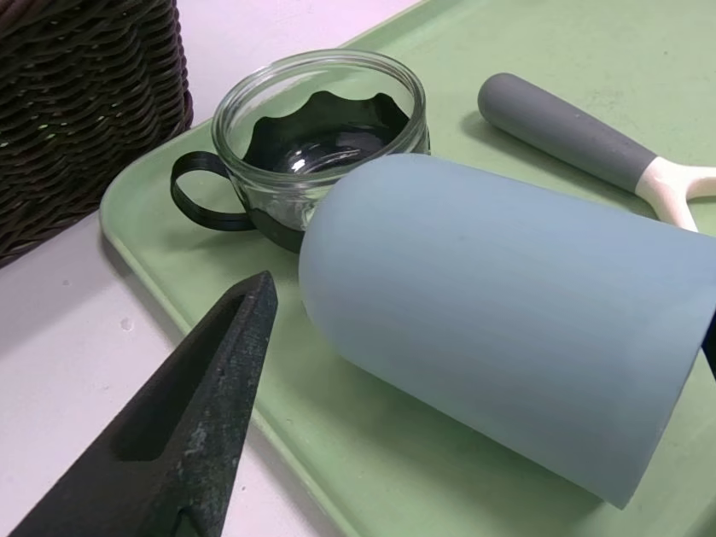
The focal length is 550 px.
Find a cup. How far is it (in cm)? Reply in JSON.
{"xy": [324, 112], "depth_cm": 22.3}
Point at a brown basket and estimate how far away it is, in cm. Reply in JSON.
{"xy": [40, 95], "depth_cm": 19.4}
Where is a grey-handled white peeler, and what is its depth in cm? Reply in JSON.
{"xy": [522, 107], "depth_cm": 23.4}
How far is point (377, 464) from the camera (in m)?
0.17
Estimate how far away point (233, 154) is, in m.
0.19
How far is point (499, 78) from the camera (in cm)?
24.2
